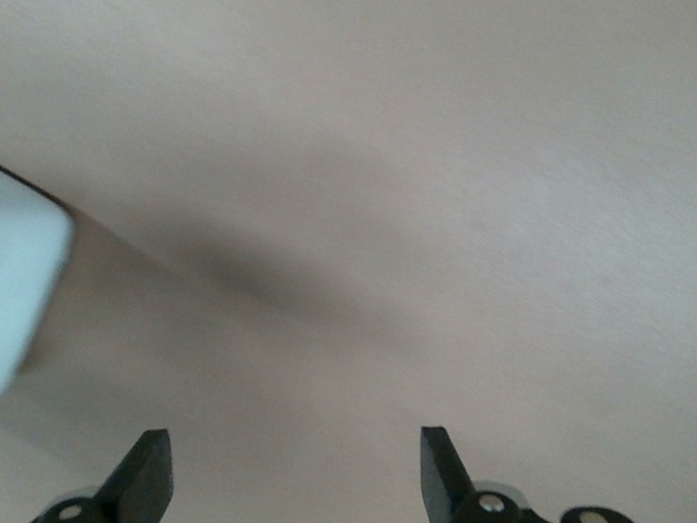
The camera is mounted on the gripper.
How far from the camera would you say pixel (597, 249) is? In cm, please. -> 27.3
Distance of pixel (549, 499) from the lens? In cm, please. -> 29.5
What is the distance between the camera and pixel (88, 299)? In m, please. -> 0.309
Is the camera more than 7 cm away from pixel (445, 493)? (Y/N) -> Y
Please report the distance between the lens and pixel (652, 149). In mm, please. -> 262
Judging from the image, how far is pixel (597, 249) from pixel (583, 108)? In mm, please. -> 74
